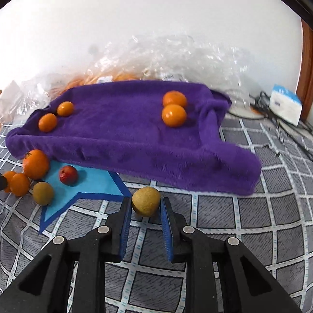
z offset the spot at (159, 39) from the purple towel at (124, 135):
11.9 cm
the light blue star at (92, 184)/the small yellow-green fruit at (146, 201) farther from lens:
the light blue star
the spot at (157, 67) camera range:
32.3 cm
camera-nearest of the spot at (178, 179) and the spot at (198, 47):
the spot at (178, 179)
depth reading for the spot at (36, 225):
10.9 cm
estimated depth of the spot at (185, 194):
13.8 cm
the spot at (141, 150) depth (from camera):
13.4 cm
